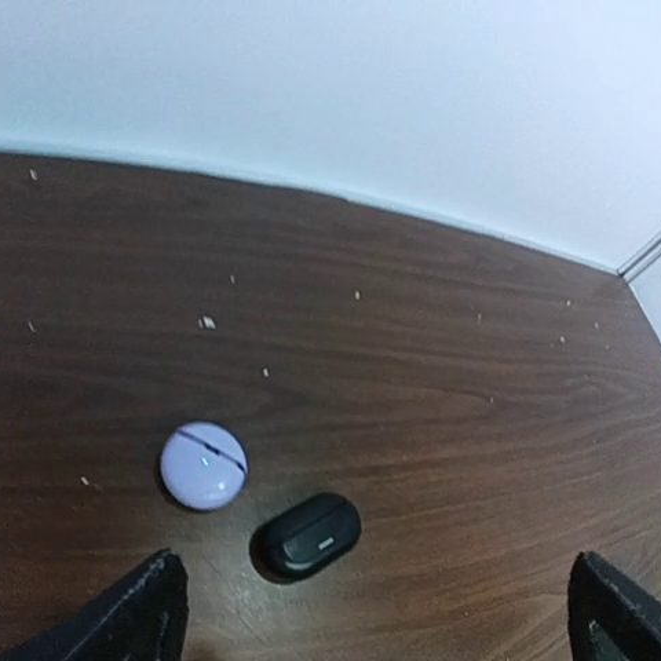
[request] How far apart are the jaw tips and the white case near <204, 463>? (Unit: centimeters) Number only.
[reply] 17.8
[request] 6cm forward along the gripper axis — would that still leave it short of the black case near <311, 534>?
[reply] Yep.
[request] What's the left-right separation from the fingertips to the black case near <311, 534>? (Unit: centimeters)
[reply] 3.7 to the left
